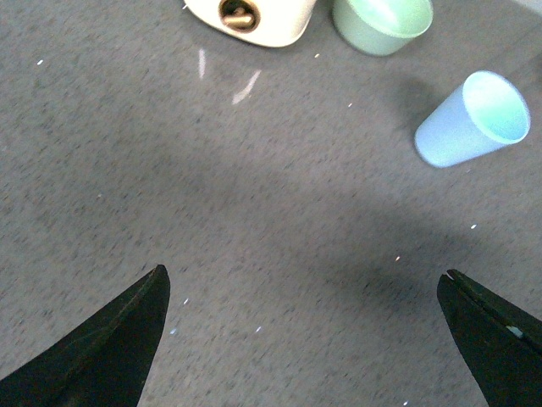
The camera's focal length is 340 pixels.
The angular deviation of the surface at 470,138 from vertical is 5 degrees.
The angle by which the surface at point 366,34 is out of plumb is 14 degrees.
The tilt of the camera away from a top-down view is 26 degrees.
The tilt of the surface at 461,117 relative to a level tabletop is 82 degrees.
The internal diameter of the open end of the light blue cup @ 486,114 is 0.073 metres.
